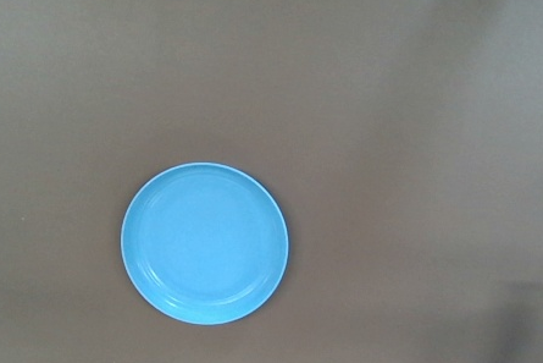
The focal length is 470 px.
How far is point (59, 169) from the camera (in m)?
0.566
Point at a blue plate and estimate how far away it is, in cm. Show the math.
Location: (203, 232)
Edges: (121, 243), (287, 243)
Apparent span = 287 − 121 = 166 px
Real span ≈ 20.0 cm
Depth = focal length × real span ÷ apparent span = 470 × 20.0 ÷ 166 = 56.6 cm
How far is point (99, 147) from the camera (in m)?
0.557
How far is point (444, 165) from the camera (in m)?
0.548
